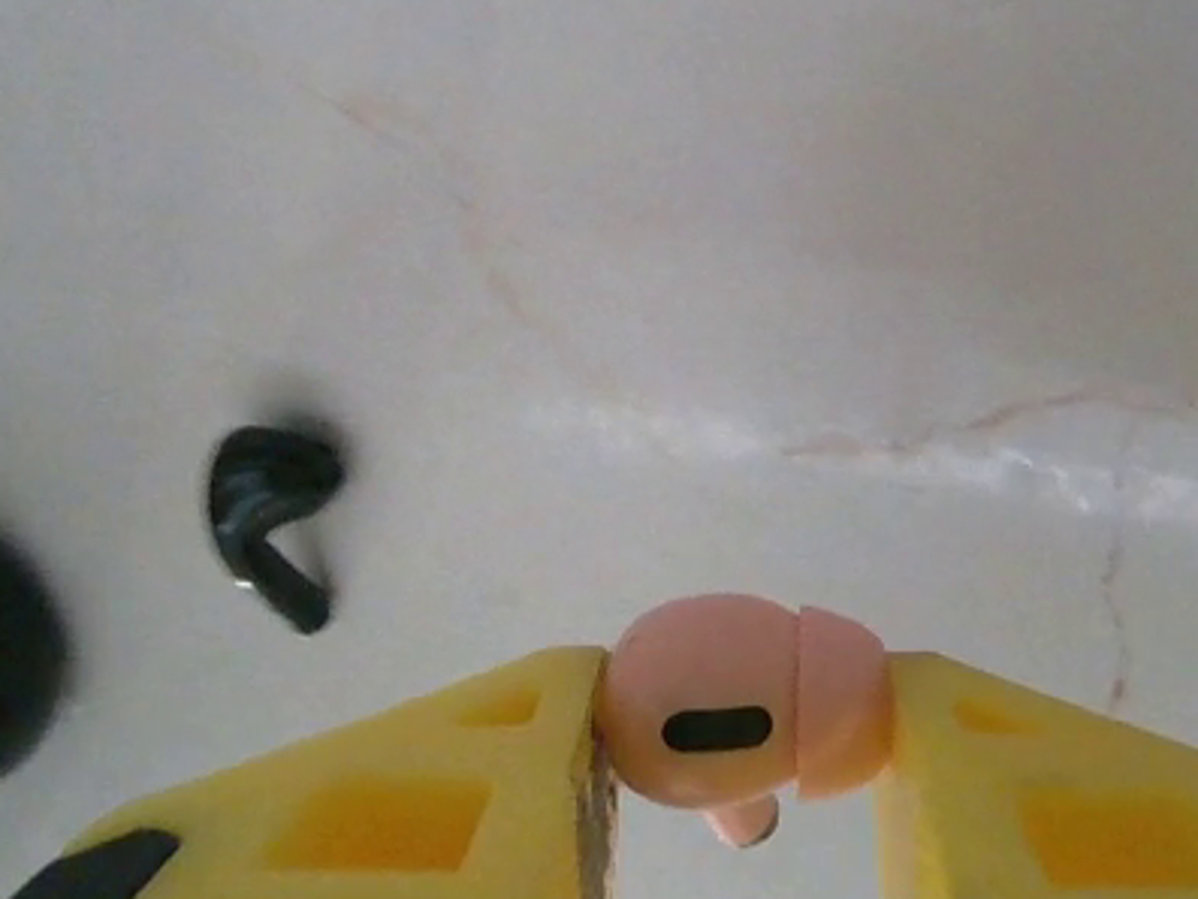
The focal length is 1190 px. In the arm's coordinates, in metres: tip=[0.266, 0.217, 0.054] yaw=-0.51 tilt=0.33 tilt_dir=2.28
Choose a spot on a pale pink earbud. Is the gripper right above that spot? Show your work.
Pale pink earbud: pixel (713, 695)
Going straight down, the gripper lands at: (750, 711)
Error right in the picture ≈ 0.002 m
Error up in the picture ≈ 0.011 m
Picture right, in the arm's axes = (cos(yaw), sin(yaw)) = (cos(-0.51), sin(-0.51)) = (0.873, -0.488)
Picture up, in the arm's axes = (-sin(yaw), cos(yaw)) = (0.488, 0.873)
Move = error right × picture right + error up × picture up = 0.002 × (0.873, -0.488) + 0.011 × (0.488, 0.873) = (0.007, 0.009) m
New position = tip + move = (0.266, 0.217) + (0.007, 0.009) = (0.273, 0.226) m
Distance to move = √(0.007² + 0.009²) = 0.011 m
Lined up (within 0.02 m)? 0.011 < 0.02, so yes
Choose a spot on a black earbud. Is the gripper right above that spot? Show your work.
Black earbud: pixel (273, 514)
Going straight down, the gripper lands at: (750, 711)
Error right in the picture ≈ -0.073 m
Error up in the picture ≈ -0.013 m, ignoring height (the point only appears above the landing spot because of the viewpoint)
Picture right, in the arm's axes = (cos(yaw), sin(yaw)) = (cos(-0.51), sin(-0.51)) = (0.873, -0.488)
Picture up, in the arm's axes = (-sin(yaw), cos(yaw)) = (0.488, 0.873)
Move = error right × picture right + error up × picture up = -0.073 × (0.873, -0.488) + (-0.013) × (0.488, 0.873) = (-0.070, 0.024) m
New position = tip + move = (0.266, 0.217) + (-0.070, 0.024) = (0.196, 0.241) m
Distance to move = √((-0.070)² + 0.024²) = 0.074 m
Lined up (within 0.02 m)? 0.074 ≥ 0.02, so no
